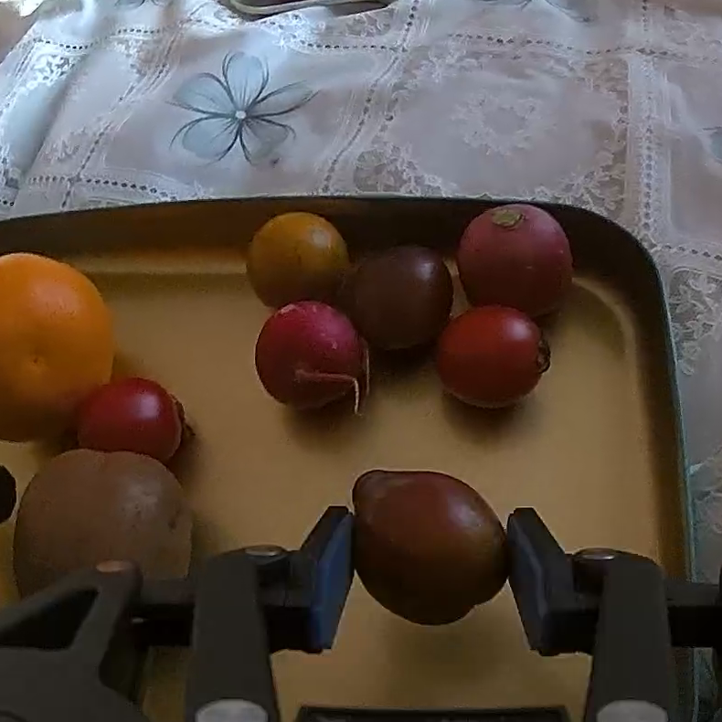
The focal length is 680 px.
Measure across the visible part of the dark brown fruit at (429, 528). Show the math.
True size ≈ 3.1 cm
Endpoints: (429, 471), (429, 625)
Apparent size = 625 − 471 = 154 px
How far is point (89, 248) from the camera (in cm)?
26.3
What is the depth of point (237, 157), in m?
0.300
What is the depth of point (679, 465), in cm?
17.4
